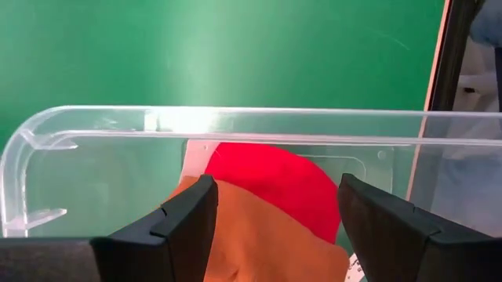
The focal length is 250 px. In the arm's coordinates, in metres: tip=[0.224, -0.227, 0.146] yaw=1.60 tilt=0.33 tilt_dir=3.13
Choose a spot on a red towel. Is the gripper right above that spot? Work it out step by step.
Red towel: at (274, 180)
Going straight down, the gripper lands at: (264, 163)
Error right in the picture: about 0.009 m
Error up in the picture: about -0.013 m
Picture right, in the arm's axes = (cos(yaw), sin(yaw)) = (cos(1.60), sin(1.60)) = (-0.029, 1.000)
Picture up, in the arm's axes = (-sin(yaw), cos(yaw)) = (-1.000, -0.029)
Move = error right * picture right + error up * picture up = 0.009 * (-0.029, 1.000) + (-0.013) * (-1.000, -0.029) = (0.013, 0.009) m
Goal = tip + move = (0.224, -0.227) + (0.013, 0.009) = (0.237, -0.218) m
Distance to move = sqrt(0.013^2 + 0.009^2) = 0.016 m
Lined up (within 0.02 m)? 0.016 < 0.02, so yes
